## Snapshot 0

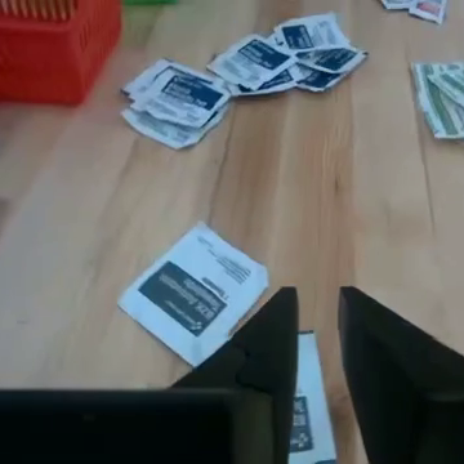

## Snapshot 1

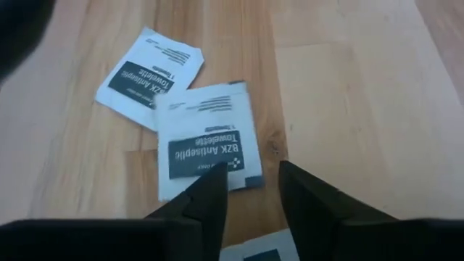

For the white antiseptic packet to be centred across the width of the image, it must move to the right.
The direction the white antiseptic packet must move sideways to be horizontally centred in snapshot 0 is left.
